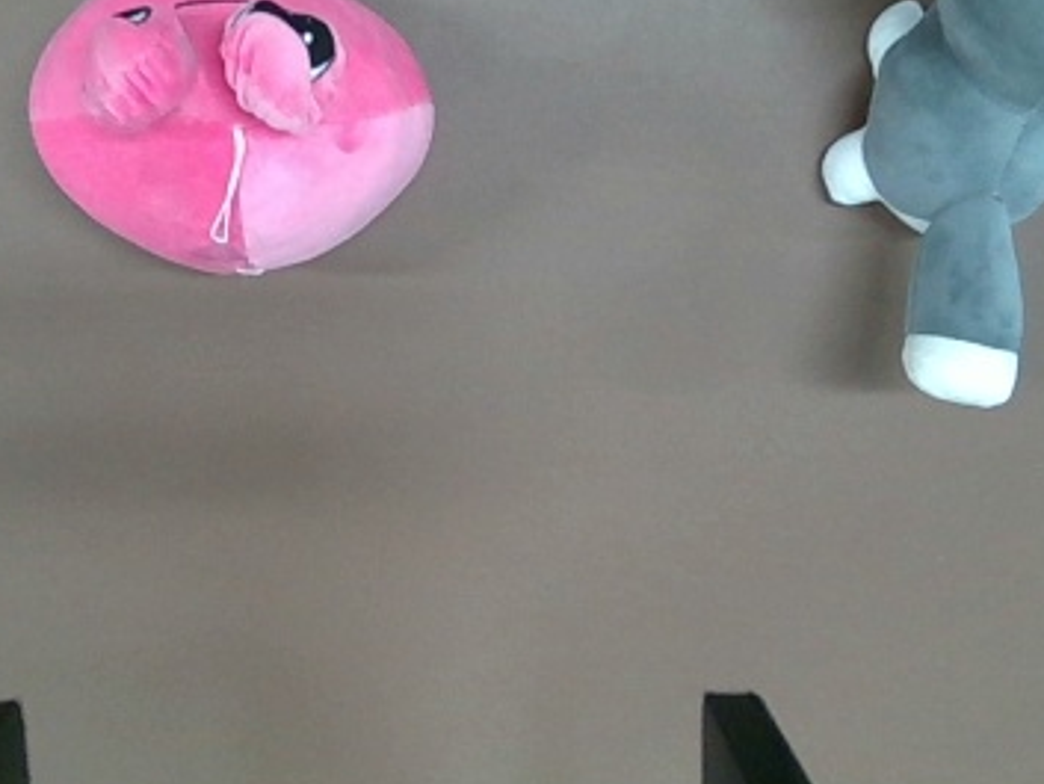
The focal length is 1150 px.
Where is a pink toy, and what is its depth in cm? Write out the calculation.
Position in the image: (235, 116)
Edge pixels: (59, 28), (395, 196)
Size in pixels = sqrt((395 - 59)**2 + (196 - 28)**2) = 376 px
Real size ~ 17.0 cm
Depth = focal length * real size / size in pixels = 1150 * 17.0 / 376 = 52.0 cm
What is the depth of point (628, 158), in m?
0.631
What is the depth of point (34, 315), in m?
0.649
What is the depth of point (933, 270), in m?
0.550
